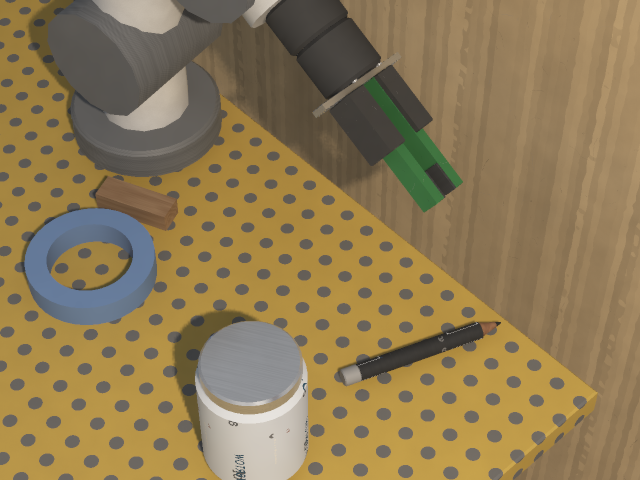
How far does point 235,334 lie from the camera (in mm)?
1141

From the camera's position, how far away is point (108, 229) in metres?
1.342

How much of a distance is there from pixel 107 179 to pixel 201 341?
197 mm

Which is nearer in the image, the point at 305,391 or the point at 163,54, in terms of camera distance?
the point at 305,391

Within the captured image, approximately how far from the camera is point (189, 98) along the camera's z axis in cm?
142.8

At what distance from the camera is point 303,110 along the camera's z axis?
5.984 ft

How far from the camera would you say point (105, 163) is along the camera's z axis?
1.403m

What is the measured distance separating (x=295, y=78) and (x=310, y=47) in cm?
58.8

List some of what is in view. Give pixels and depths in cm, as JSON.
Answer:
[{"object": "marker", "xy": [415, 352], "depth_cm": 126.0}]

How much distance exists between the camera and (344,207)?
54.49 inches

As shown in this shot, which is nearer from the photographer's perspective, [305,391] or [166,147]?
[305,391]

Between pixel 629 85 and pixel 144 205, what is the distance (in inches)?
17.77

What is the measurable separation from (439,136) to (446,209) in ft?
0.346

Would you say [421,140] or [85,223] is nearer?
[421,140]

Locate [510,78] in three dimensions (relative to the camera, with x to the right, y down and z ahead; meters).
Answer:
(0.188, -0.159, 1.474)

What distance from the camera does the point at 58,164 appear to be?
1.420 metres

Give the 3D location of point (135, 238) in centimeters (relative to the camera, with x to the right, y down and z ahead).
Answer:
(-16.4, -0.1, 132.9)

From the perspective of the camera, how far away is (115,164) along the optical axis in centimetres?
139.8
